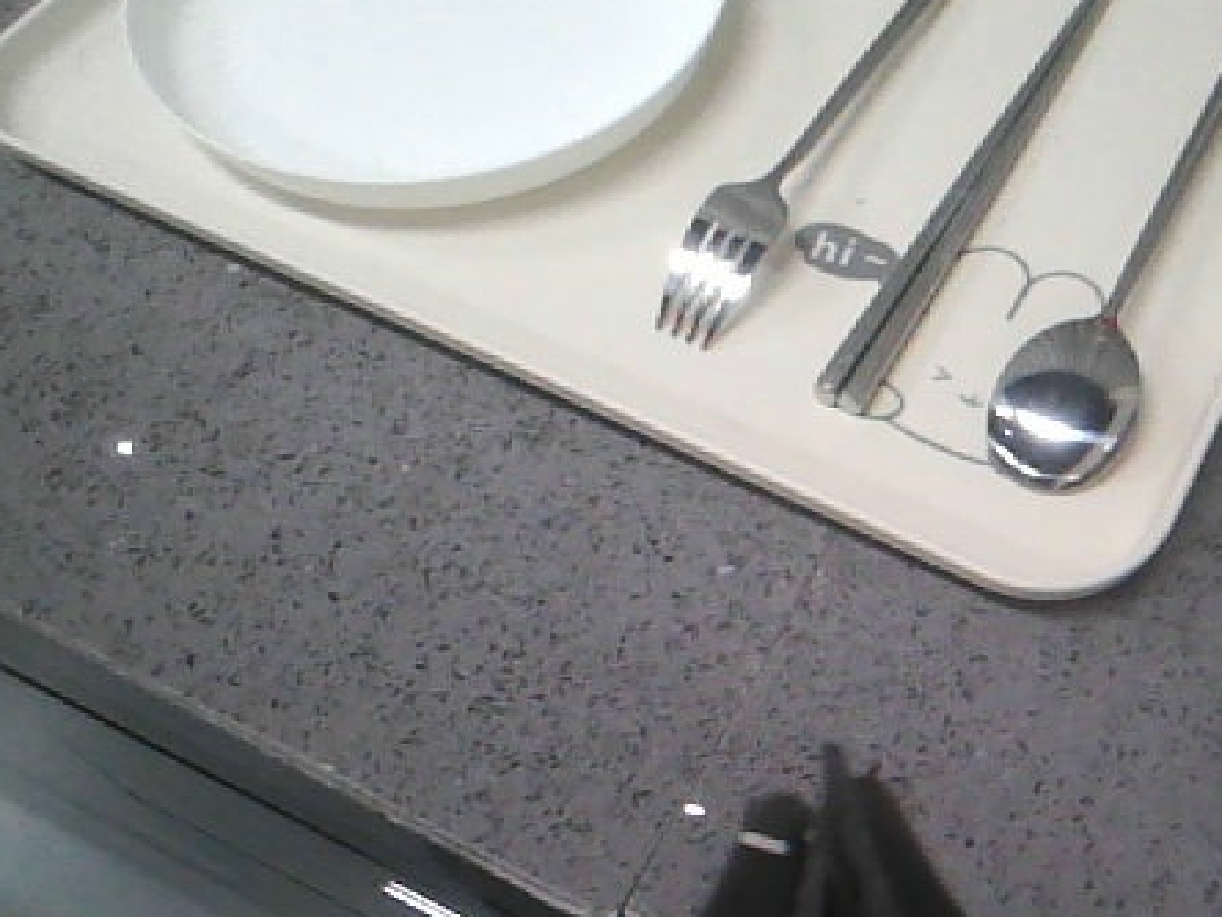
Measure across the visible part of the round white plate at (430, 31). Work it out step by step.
True size ≈ 17.1 cm
Edge pixels: (133, 52), (703, 52)
Size in pixels = 703 - 133 = 570 px
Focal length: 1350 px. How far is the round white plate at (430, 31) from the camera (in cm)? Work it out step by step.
Distance from the camera = focal length × true size / size in pixels = 1350 × 17.1 / 570 = 40.5 cm
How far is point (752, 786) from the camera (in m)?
0.30
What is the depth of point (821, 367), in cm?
36.4
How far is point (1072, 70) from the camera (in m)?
0.42
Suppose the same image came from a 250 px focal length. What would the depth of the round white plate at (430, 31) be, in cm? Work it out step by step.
Distance from the camera = focal length × true size / size in pixels = 250 × 17.1 / 570 = 7.5 cm
